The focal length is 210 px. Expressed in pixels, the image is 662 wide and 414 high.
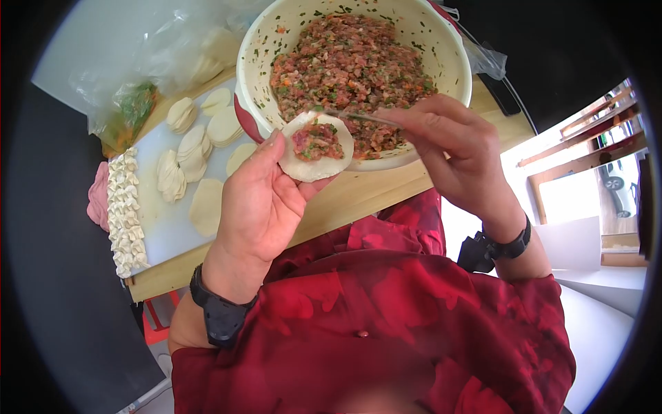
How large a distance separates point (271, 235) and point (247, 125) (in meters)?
0.141

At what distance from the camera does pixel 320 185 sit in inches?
7.88

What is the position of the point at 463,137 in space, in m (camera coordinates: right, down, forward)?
(0.096, -0.050, 0.125)

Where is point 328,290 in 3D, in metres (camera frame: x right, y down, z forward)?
(-0.001, 0.085, 0.206)

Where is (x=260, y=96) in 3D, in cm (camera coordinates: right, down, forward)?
(-9.5, -15.2, 25.4)

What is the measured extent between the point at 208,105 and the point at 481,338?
1.766ft

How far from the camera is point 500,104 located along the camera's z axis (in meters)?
0.315

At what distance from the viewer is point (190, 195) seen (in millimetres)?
326

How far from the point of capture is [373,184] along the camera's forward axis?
325 mm

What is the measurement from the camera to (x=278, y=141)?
0.584ft

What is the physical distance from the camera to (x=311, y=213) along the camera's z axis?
331 mm

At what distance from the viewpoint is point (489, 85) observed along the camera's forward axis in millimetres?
323

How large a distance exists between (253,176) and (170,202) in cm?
29.0

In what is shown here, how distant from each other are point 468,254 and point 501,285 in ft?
0.194

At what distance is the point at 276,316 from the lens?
195mm

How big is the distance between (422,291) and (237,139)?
1.179 ft

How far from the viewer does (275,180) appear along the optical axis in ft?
0.658
